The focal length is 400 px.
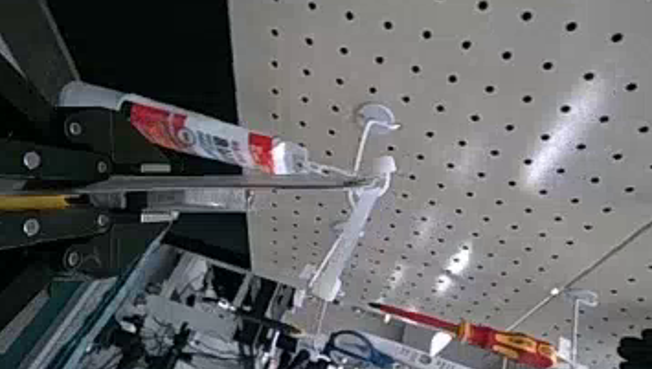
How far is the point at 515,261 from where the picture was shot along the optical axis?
0.449m

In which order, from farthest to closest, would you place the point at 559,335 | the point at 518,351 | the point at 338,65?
the point at 559,335 > the point at 518,351 > the point at 338,65

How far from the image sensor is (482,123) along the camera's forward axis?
329 millimetres

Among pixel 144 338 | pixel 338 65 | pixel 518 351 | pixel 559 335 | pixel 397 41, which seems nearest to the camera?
pixel 397 41

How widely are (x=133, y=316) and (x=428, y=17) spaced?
2584 millimetres

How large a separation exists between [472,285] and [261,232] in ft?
0.955

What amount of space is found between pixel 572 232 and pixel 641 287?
11.7cm

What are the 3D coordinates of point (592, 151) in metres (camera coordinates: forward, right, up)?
(0.317, 0.215, 0.027)

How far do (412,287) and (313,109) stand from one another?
1.021 feet

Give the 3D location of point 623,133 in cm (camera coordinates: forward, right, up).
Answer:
(29.9, 22.6, 3.9)

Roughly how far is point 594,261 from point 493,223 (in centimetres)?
11.5

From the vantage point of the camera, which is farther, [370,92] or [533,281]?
[533,281]

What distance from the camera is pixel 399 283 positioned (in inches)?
21.81

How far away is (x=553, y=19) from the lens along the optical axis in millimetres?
257

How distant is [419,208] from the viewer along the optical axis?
0.427 m

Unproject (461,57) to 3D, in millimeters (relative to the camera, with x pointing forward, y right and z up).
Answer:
(293, 100, 93)

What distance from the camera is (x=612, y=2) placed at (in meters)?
0.242

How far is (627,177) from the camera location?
0.326 m

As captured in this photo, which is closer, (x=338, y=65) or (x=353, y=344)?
(x=338, y=65)

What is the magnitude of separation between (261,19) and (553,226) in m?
0.335

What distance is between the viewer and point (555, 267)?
43.4 centimetres

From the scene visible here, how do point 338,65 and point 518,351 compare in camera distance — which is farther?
point 518,351

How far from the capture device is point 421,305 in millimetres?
584
